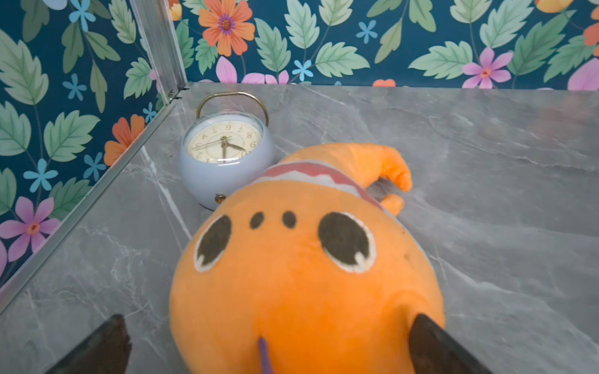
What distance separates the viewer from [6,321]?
19.6 cm

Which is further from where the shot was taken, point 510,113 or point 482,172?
point 510,113

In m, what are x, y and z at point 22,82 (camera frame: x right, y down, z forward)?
(-0.269, -0.095, 0.245)

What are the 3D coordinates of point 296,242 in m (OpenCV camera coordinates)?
(-0.002, 0.019, 0.106)

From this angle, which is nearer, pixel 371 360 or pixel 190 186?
pixel 371 360

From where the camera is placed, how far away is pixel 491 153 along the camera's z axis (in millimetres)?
307

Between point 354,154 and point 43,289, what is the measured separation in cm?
26.8

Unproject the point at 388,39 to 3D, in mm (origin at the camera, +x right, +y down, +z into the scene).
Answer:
(124, -197, 402)

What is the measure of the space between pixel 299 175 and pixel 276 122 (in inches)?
8.97

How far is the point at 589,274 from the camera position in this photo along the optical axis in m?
0.215

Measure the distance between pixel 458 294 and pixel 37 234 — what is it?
1.264ft

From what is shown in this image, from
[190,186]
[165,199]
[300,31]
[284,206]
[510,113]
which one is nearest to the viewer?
[284,206]

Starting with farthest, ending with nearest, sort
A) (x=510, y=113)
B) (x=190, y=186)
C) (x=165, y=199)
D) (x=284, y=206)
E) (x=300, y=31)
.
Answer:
(x=300, y=31), (x=510, y=113), (x=165, y=199), (x=190, y=186), (x=284, y=206)

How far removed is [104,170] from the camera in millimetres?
352

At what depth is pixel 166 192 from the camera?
283mm

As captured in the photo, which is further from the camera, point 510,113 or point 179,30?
point 179,30

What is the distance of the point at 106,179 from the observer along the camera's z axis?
308mm

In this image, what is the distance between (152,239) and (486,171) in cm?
31.6

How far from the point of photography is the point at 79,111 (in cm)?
30.8

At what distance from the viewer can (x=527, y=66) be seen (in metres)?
0.405

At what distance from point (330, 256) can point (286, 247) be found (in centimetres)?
1.6

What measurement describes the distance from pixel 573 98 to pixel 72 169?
2.033 ft

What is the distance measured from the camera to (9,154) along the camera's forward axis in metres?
0.241
